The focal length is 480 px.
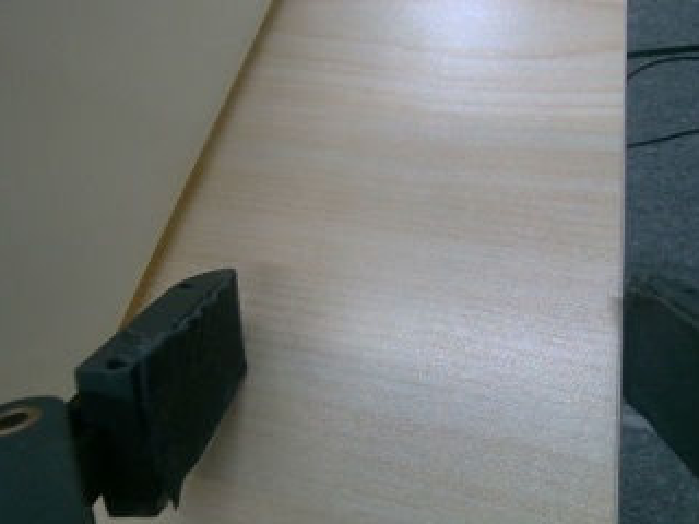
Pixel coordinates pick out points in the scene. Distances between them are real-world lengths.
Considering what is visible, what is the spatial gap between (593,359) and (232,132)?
10.9cm

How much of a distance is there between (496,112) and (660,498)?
2.520 ft

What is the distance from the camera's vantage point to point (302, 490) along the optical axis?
9.4 centimetres

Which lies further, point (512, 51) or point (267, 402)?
point (512, 51)

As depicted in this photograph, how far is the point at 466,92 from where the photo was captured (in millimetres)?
126

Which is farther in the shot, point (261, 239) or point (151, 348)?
point (261, 239)

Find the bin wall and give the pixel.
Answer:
[55, 164]

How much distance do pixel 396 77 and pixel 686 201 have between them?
0.859 meters

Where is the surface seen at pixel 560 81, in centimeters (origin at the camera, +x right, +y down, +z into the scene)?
(5.6, -4.8, 12.1)

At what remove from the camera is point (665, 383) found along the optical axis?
0.240ft

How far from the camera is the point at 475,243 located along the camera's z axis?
0.108m

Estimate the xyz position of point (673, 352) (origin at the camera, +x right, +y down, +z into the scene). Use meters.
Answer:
(0.051, 0.014, 0.071)

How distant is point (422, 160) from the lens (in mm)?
120

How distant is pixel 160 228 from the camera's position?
12.6 centimetres

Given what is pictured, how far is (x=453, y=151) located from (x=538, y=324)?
4.9 cm

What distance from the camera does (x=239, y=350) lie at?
0.093m

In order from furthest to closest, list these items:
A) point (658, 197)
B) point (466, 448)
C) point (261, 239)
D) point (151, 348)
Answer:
point (658, 197), point (261, 239), point (466, 448), point (151, 348)

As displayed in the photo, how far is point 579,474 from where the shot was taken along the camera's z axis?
0.084 metres
